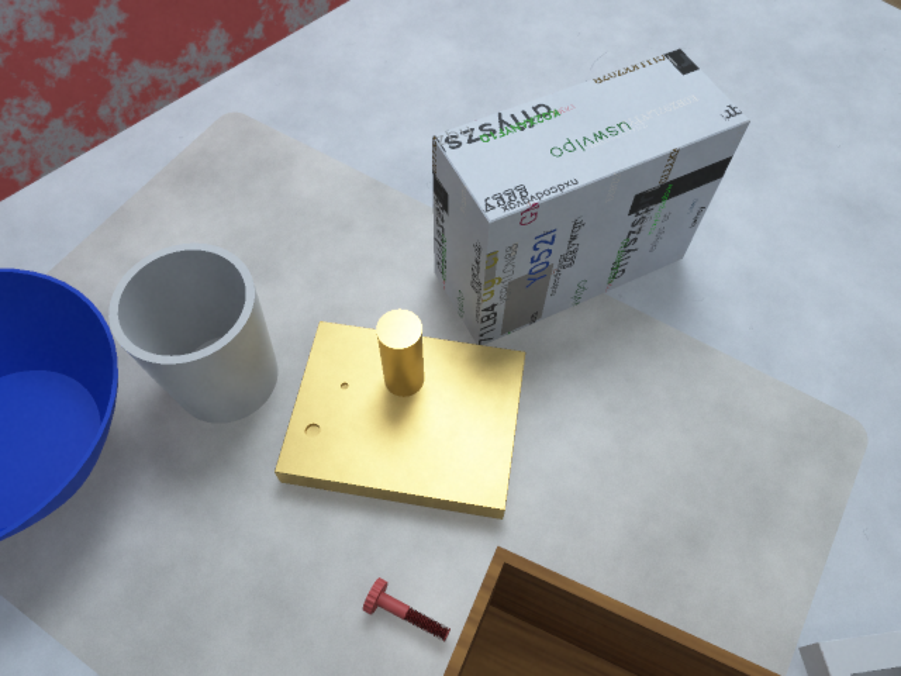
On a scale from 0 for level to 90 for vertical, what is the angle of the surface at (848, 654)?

0 deg

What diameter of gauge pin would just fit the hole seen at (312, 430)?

9 millimetres

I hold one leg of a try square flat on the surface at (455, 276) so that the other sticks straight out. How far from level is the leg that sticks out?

0 deg

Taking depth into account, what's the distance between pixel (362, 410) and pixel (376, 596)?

109 millimetres

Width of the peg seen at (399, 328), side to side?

25 millimetres

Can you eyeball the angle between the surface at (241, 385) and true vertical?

4 deg

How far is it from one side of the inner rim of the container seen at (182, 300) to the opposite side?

68 millimetres

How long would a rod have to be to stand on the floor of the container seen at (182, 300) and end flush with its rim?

88 millimetres

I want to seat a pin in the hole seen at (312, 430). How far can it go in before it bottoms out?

4 millimetres

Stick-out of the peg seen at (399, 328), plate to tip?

62 millimetres

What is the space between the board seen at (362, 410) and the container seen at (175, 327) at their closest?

20 millimetres

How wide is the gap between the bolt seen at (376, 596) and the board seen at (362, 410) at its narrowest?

46 millimetres

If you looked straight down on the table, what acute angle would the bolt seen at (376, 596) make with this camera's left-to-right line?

27 deg

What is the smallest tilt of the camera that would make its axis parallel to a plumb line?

30 deg

